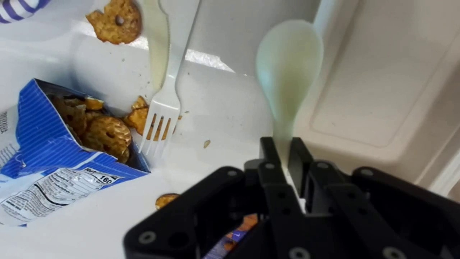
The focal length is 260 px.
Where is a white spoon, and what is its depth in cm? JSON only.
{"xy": [289, 61], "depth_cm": 15.4}
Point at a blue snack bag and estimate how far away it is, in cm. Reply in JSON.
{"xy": [54, 144], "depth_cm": 20.0}
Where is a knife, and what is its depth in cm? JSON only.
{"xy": [157, 47], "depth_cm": 21.4}
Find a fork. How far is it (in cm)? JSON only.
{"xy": [167, 97], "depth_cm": 23.2}
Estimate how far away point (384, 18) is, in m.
0.192
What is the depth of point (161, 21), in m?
0.205
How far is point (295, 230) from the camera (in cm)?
7.7
